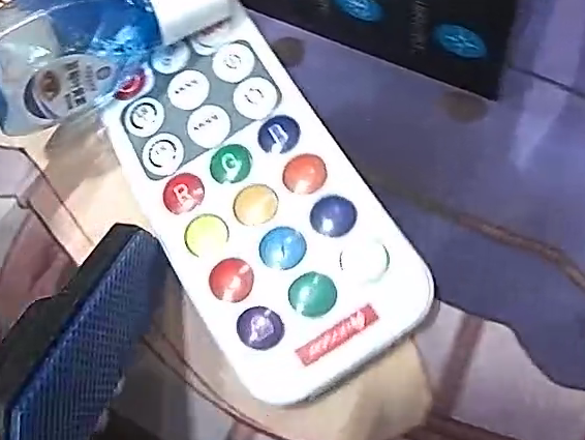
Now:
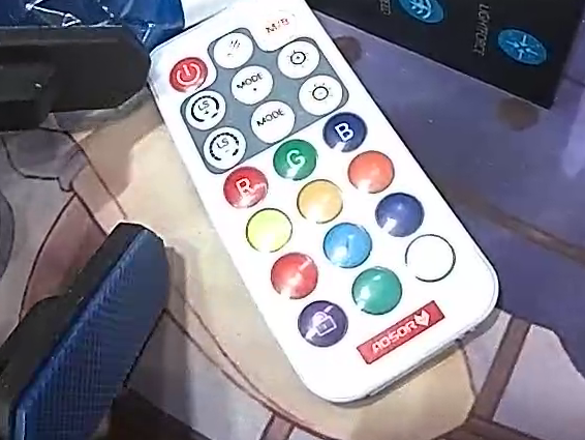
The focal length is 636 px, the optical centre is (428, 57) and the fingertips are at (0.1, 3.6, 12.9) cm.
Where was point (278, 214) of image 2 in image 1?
[215, 219]
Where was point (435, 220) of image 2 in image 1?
[368, 221]
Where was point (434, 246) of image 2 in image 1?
[368, 248]
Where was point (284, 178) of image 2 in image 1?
[221, 183]
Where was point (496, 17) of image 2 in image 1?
[432, 12]
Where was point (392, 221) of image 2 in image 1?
[328, 222]
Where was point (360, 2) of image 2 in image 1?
[300, 3]
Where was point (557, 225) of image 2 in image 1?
[508, 218]
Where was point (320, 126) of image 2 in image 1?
[255, 130]
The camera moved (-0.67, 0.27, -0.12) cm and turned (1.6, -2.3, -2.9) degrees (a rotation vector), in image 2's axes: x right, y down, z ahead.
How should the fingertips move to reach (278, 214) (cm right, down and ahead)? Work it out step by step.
In image 1: (215, 219)
Lens distortion: too large to triangulate
Estimated depth ≈ 11.4 cm
Right of the camera = (x - centre x) · depth / focal length = (278 - 428) · 11.4 / 636 = -2.7 cm
Down from the camera = (y - centre y) · depth / focal length = (214 - 57) · 11.4 / 636 = 2.8 cm
From the fingertips = (right, down, depth) - fingertips = (-2.7, 2.8, 11.4) - (0.1, 3.6, 12.9) = (-2.8, -0.8, -1.5) cm
Is that point where the fingertips would close? maybe
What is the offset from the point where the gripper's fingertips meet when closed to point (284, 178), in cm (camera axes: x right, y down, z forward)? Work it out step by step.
In image 1: (221, 183)
Lens distortion: too large to triangulate
Estimated depth ≈ 11.8 cm
Right of the camera = (x - centre x) · depth / focal length = (284 - 428) · 11.8 / 636 = -2.7 cm
Down from the camera = (y - centre y) · depth / focal length = (178 - 57) · 11.8 / 636 = 2.2 cm
From the fingertips = (right, down, depth) - fingertips = (-2.7, 2.2, 11.8) - (0.1, 3.6, 12.9) = (-2.8, -1.4, -1.1) cm
Is that point where the fingertips would close? maybe
